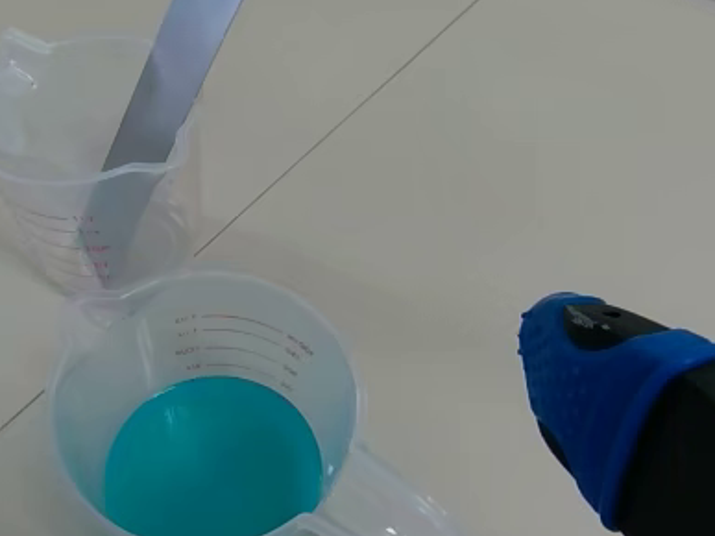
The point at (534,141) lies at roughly 42.1 centimeters from the camera.
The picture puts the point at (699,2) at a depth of 51.5 centimeters.
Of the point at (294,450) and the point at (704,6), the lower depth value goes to the point at (294,450).
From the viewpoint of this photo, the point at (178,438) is 26.8 centimeters away.
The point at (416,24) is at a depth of 47.6 centimeters.
